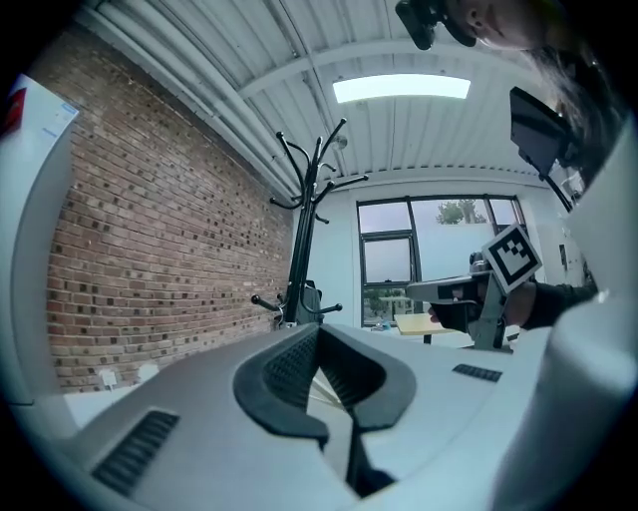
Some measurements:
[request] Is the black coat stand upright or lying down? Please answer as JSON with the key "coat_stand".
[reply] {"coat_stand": "upright"}
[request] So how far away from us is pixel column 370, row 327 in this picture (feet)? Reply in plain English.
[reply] Pixel column 370, row 327 lies at roughly 7.0 feet from the camera.
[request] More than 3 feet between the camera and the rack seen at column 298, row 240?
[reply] No
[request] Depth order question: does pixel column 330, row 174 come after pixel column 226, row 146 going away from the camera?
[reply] Yes
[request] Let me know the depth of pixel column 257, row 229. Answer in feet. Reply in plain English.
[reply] The distance from the camera to pixel column 257, row 229 is 5.8 feet.
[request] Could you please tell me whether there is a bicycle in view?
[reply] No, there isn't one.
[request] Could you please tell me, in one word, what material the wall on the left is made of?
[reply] Brick
